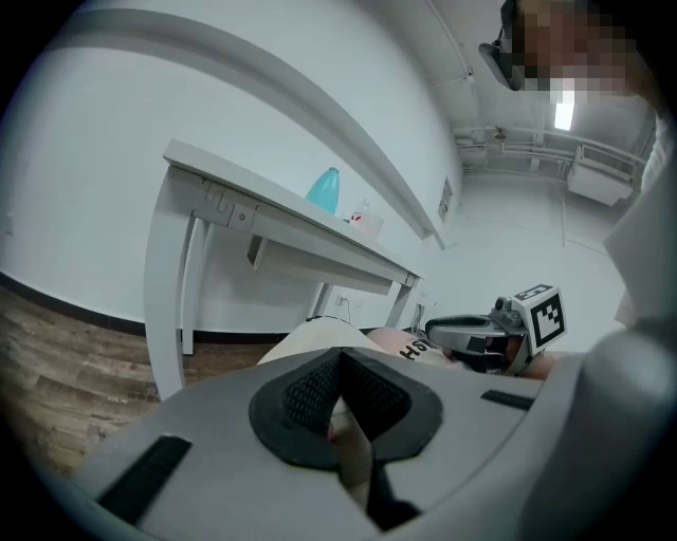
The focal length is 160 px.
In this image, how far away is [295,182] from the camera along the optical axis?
819 millimetres

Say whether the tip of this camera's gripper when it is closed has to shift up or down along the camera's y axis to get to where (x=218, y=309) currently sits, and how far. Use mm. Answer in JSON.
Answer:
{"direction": "down", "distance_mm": 159}

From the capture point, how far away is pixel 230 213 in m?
0.191

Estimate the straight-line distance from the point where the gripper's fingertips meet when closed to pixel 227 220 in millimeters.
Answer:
219

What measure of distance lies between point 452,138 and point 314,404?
9.956 ft

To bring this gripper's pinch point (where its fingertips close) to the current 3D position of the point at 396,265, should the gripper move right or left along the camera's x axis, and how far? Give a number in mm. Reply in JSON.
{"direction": "right", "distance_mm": 182}

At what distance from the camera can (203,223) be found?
53.0cm

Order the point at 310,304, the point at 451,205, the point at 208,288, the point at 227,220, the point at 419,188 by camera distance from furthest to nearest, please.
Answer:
the point at 451,205
the point at 419,188
the point at 310,304
the point at 208,288
the point at 227,220

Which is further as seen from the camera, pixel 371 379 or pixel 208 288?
pixel 208 288

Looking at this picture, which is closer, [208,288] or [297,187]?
[208,288]

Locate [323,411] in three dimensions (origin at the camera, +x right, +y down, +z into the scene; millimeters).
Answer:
(-9, 82, 74)

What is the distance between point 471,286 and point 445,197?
138.7 cm

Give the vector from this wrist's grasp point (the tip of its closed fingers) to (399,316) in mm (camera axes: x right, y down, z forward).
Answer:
(256, 150, 543)

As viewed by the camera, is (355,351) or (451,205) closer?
(355,351)

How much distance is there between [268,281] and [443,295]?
2537 mm

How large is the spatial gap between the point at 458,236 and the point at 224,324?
3153 mm

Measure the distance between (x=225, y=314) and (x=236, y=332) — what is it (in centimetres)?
14.2

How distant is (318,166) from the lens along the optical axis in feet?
2.854

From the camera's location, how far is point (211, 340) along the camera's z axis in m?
0.728

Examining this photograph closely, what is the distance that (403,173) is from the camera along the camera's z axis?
113.6 cm

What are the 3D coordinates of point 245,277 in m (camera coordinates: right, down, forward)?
(-0.495, 0.041, 0.787)

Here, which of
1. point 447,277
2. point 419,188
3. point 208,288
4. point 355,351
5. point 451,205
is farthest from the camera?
point 447,277

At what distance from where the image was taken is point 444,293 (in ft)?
7.429

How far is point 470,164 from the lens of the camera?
201.5 cm

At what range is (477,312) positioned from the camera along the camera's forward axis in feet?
6.174

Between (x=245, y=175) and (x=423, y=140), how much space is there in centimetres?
182.8

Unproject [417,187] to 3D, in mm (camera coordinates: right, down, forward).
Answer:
(742, -775, 1314)
